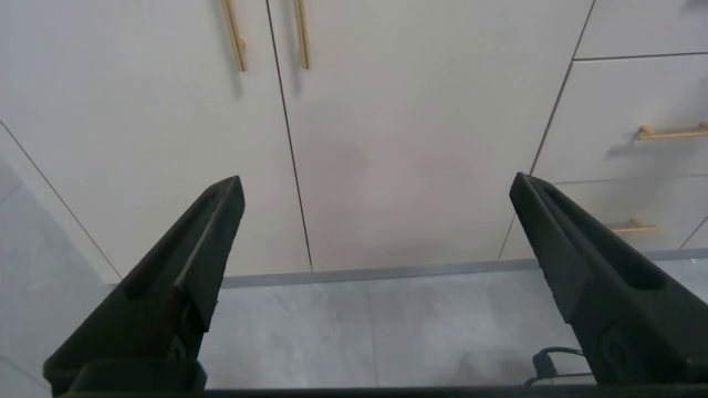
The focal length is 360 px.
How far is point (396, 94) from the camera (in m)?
0.51
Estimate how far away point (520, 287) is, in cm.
86.6
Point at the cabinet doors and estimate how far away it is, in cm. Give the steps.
Pixel: (420, 132)
Edge pixels: (293, 135), (541, 135)
Size in pixels = 541 - 293 = 248 px
Physical size: about 38.7 cm
Depth = focal length * physical size / size in pixels = 360 * 38.7 / 248 = 56.2 cm
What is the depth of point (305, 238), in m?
0.71
